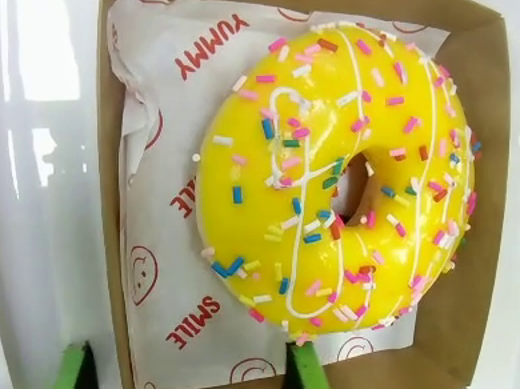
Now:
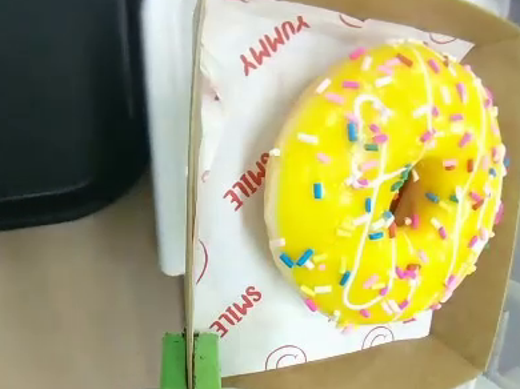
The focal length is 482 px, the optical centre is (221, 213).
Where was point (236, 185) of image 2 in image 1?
moved
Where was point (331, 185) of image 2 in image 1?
moved
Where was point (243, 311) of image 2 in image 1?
moved
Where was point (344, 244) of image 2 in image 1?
moved
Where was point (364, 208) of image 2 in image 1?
moved
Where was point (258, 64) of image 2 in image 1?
moved
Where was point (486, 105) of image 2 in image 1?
moved
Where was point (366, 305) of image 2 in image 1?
moved
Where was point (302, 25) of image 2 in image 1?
moved
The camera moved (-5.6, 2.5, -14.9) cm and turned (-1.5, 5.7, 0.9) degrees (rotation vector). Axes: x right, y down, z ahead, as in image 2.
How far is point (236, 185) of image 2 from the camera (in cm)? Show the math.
In image 1: it moved, so can't triangulate
Estimated depth ≈ 14.0 cm
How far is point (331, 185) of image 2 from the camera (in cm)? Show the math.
In image 1: it moved, so can't triangulate
Estimated depth ≈ 11.0 cm
